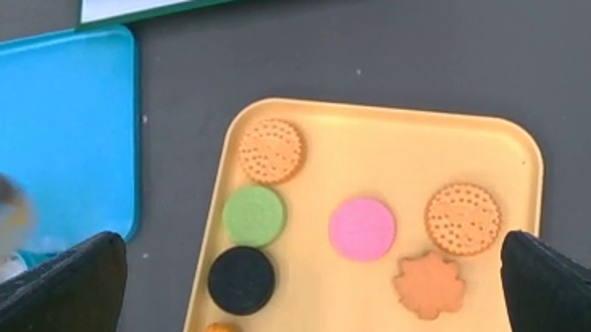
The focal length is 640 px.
Operator: For horizontal centring in the photo, must the orange cookie located at column 462, row 211 travel left or right?
[A] left [B] right
Robot: A
Operator: The orange cookie located at column 462, row 211 is where the blue lid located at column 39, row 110 has to end up. Which way does it move, left or right?
[A] right [B] left
Robot: A
Operator: To end up at the pink cookie located at column 362, row 228, should the orange cookie located at column 462, row 211 be nudged left or right?
[A] left [B] right
Robot: A
Operator: Does the pink cookie located at column 362, row 228 measure less than 0.99 inches in width?
[A] Yes [B] No
Robot: B
